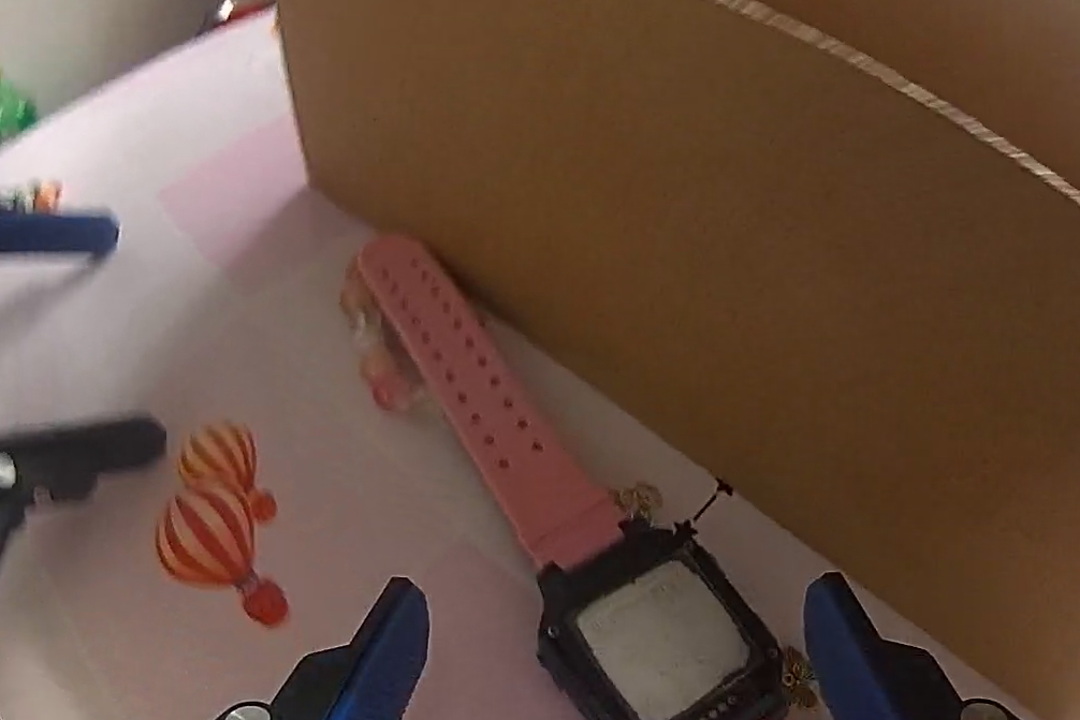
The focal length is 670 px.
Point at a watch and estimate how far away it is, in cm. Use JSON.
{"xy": [672, 670], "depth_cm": 12.9}
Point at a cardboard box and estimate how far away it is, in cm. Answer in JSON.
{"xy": [911, 244], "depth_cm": 9.6}
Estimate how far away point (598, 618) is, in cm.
13.2
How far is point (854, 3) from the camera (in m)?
0.25
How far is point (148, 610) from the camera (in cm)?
12.8
